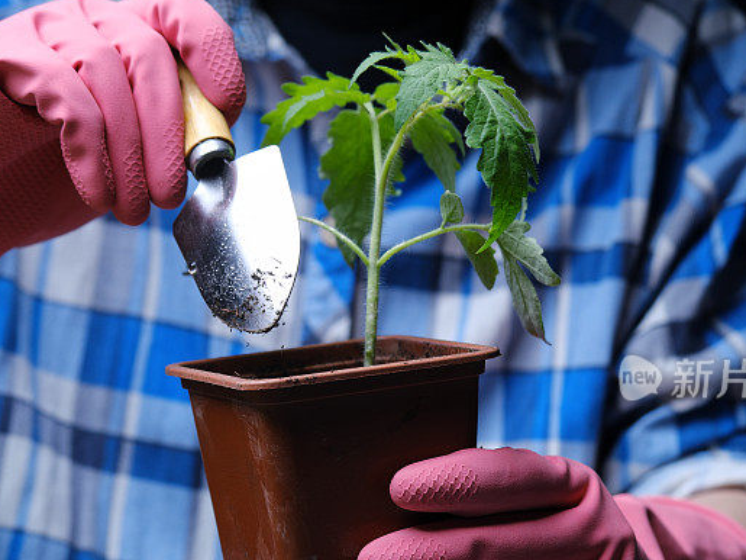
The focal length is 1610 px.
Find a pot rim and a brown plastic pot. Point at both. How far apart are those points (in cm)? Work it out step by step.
Pot rim: pixel (328, 373), depth ≈ 54.0 cm
Brown plastic pot: pixel (320, 476), depth ≈ 55.3 cm
Difference across the image ≈ 3.5 cm
Depth difference = 55.3 - 54.0 = 1.3 cm
Distance = sqrt(difference across the image^2 + depth difference^2) = sqrt(3.5^2 + 1.3^2) = 3.7 cm
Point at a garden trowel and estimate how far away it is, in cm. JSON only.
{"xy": [236, 221], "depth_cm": 57.8}
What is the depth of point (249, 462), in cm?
55.8
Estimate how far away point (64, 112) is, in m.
0.624
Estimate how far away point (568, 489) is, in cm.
60.4
